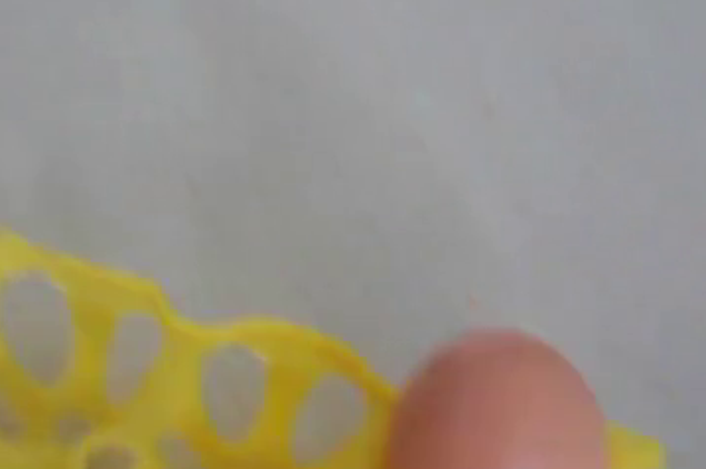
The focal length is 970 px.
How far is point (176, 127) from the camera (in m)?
0.307
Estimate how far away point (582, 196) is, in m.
0.300
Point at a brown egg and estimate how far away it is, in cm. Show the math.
Pixel: (497, 450)
Opposite edges: (385, 465), (606, 465)
Size in pixels = 606 - 385 = 221 px
Actual size ~ 4.3 cm
Distance = focal length * actual size / size in pixels = 970 * 4.3 / 221 = 18.9 cm
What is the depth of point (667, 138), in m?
0.318
